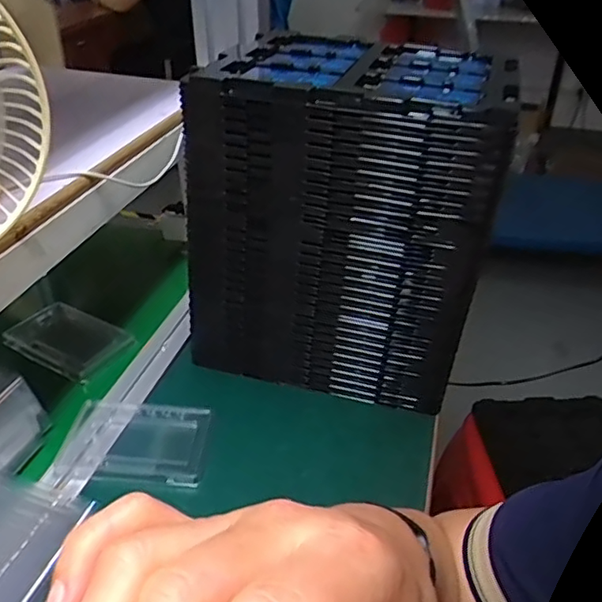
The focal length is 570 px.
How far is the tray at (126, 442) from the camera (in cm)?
55.0
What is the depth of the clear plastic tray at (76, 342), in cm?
66.0
